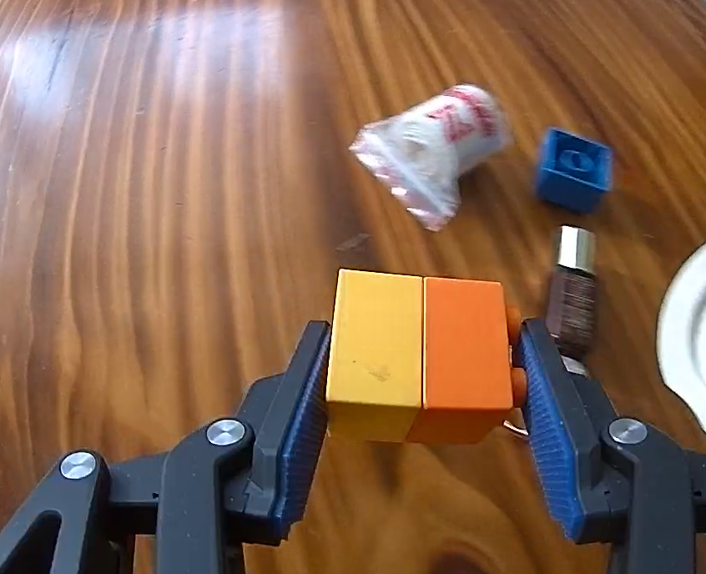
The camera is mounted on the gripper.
Input: In the actual world, the surface at (286,571) is how far from the surface at (55,295)? A rough figure will do.
Output: 141 mm
Input: depth of the surface at (55,295)
A rough figure will do.
Output: 195 mm
Input: What's the range from the camera to the surface at (159,80)? A rough figure will do.
Output: 259 mm
Input: What's the spatial distance between the surface at (416,427) and the surface at (159,80)? A rough figure will do.
Output: 241 mm
Input: depth of the surface at (496,96) relative to the surface at (416,427), how much more
A rough figure will do.
Output: 164 mm
Input: Would you say the surface at (304,218) is behind the surface at (286,571), depth-wise, from the camera's view?
Output: yep
Input: What's the depth of the surface at (252,213) in this frame? A rough figure will do.
Output: 222 mm
